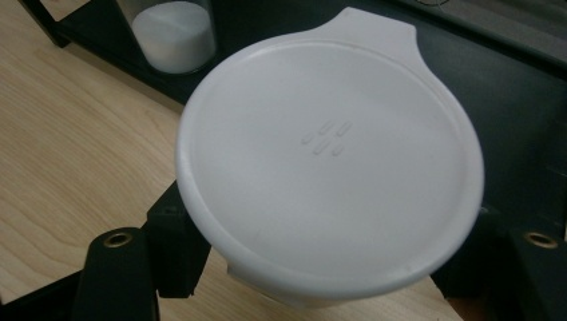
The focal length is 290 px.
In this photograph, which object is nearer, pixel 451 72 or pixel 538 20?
pixel 451 72

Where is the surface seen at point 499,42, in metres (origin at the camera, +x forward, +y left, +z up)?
(0.250, -0.188, 0.103)

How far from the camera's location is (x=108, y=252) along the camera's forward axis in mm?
61

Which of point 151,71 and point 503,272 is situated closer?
point 503,272

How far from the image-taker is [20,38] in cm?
24.4

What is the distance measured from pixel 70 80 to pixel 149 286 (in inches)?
9.47

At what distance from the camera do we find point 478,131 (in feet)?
0.695

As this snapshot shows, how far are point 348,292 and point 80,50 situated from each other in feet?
0.938

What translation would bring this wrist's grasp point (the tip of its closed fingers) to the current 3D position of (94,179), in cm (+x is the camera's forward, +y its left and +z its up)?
(7.9, 13.4, -0.7)

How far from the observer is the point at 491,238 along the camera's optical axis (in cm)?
7.0

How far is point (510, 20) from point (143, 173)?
5.693 ft

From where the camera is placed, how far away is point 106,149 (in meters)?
0.202

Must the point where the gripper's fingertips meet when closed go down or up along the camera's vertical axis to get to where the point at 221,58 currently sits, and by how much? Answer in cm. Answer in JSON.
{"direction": "up", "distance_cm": 8.7}

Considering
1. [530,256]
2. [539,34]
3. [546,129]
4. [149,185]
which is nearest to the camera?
[530,256]

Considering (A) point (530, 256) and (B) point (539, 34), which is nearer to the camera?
(A) point (530, 256)

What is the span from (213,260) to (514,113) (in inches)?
9.60

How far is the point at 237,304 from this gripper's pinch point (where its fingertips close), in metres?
0.096

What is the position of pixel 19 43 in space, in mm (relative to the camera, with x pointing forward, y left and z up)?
(242, 220, 97)

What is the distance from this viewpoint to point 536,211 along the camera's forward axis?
18.4cm

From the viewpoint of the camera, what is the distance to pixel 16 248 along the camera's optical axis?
0.170 meters

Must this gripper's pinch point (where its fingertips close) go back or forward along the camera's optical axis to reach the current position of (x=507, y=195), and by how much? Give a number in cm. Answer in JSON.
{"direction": "forward", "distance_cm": 7.6}

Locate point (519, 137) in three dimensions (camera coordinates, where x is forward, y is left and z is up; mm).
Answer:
(211, -173, 17)

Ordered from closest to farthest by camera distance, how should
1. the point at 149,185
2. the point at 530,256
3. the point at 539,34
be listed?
the point at 530,256
the point at 149,185
the point at 539,34

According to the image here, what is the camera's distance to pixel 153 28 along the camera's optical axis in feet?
0.605

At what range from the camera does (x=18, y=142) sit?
20.1 centimetres
